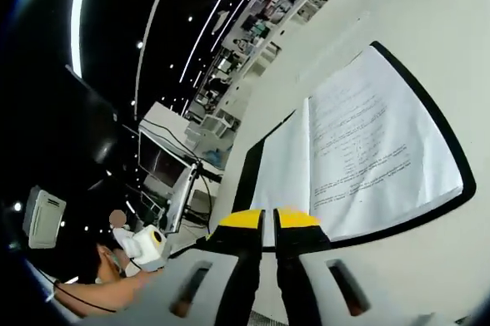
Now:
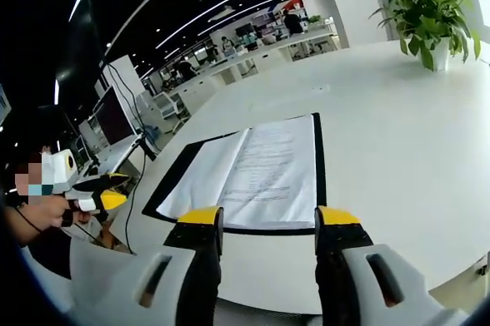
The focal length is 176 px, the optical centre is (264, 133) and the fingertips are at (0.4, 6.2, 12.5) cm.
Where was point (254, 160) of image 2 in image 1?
[335, 131]
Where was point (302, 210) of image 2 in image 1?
[440, 173]
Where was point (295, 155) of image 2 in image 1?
[384, 98]
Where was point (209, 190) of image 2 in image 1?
[292, 196]
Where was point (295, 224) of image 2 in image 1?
[440, 199]
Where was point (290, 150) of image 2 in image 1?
[374, 97]
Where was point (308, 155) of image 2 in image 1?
[402, 90]
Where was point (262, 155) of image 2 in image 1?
[341, 120]
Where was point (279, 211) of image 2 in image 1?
[410, 189]
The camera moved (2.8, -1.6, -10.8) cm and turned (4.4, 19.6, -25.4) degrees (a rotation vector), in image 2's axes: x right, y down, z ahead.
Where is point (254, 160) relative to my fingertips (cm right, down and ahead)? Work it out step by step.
Match in image 1: (335, 131)
Lens distortion: too large to triangulate
Depth ≈ 37.7 cm
Right of the camera = (x - centre x) × depth / focal length = (254 - 264) × 37.7 / 176 = -2.1 cm
Down from the camera = (y - centre y) × depth / focal length = (160 - 133) × 37.7 / 176 = 5.8 cm
Offset = (right, down, depth) - fingertips = (-2.1, 5.8, 37.7) - (0.4, 6.2, 12.5) = (-2.5, -0.4, 25.2) cm
Between the fingers? no
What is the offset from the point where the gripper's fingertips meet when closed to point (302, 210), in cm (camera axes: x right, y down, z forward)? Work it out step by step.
Match in image 1: (440, 173)
Lens distortion: too large to triangulate
Depth ≈ 23.0 cm
Right of the camera ≈ 5.4 cm
Down from the camera ≈ 11.0 cm
Offset = (right, down, depth) - fingertips = (5.4, 11.0, 23.0) - (0.4, 6.2, 12.5) = (5.0, 4.8, 10.5) cm
Between the fingers? no
